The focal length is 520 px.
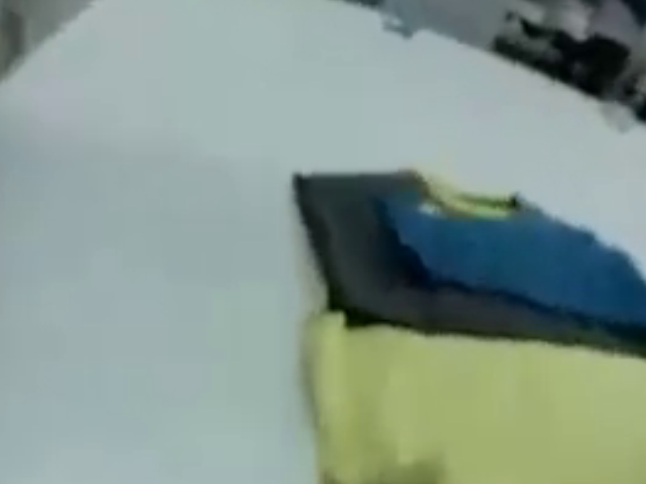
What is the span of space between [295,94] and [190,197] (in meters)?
0.254

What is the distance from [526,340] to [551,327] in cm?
3.7

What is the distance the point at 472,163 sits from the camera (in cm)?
57.9

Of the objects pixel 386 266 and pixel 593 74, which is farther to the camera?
pixel 593 74

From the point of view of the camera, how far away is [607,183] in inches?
28.45

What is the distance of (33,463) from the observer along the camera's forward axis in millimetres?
187

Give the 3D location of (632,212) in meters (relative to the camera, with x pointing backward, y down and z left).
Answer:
(-0.662, -0.050, -0.443)

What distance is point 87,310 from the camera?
0.262 meters

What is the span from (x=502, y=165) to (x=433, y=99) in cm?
17.7

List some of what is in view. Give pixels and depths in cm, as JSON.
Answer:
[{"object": "yellow template", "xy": [573, 441], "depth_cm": 26.1}, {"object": "folded garment", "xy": [499, 261], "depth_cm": 39.9}, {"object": "wide white table", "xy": [20, 330], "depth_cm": 23.7}]

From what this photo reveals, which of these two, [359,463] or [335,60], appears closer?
[359,463]

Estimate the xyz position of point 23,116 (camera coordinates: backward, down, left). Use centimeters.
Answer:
(-38.5, -10.7, 26.1)

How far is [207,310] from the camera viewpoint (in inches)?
11.37

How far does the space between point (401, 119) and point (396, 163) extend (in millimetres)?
131

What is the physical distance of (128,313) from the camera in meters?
0.270

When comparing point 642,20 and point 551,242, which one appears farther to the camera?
point 642,20

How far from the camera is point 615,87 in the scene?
2.402 metres

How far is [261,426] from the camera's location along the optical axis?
23.9 cm
